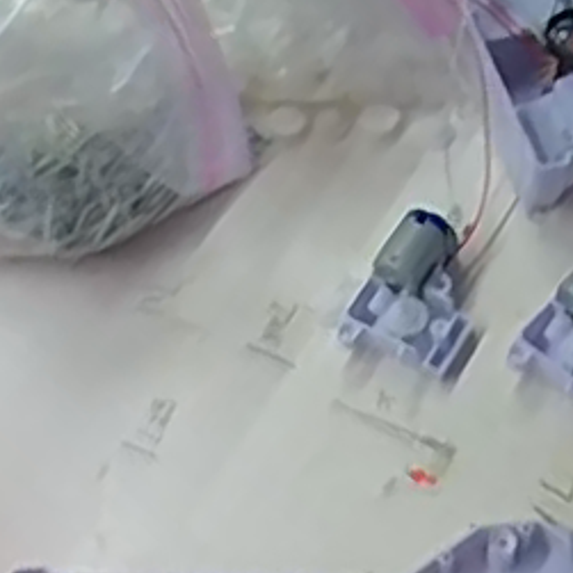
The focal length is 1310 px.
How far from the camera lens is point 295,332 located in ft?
1.385

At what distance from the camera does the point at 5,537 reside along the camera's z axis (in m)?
0.392

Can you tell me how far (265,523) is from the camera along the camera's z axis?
0.387 meters

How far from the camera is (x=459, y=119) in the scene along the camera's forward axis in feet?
1.523

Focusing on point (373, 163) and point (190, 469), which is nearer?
point (190, 469)

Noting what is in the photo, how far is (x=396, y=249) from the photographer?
0.410 metres

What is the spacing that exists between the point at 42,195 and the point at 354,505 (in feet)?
0.458

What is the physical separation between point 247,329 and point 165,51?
3.72 inches

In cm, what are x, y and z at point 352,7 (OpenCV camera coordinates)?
(2.4, -10.0, 46.3)

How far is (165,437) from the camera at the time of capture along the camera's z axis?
15.99 inches

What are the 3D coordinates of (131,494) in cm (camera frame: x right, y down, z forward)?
(-4.6, 6.1, 39.6)

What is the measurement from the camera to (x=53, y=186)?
42.4cm

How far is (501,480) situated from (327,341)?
7.1cm

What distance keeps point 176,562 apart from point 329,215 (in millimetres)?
130

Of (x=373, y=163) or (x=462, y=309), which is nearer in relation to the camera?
(x=462, y=309)

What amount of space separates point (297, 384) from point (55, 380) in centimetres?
7.6

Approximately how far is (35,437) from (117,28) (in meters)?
0.127

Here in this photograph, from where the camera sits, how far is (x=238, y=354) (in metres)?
0.421

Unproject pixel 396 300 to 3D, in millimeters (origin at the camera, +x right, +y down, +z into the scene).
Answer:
(34, 4, 408)

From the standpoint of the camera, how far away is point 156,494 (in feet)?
1.297
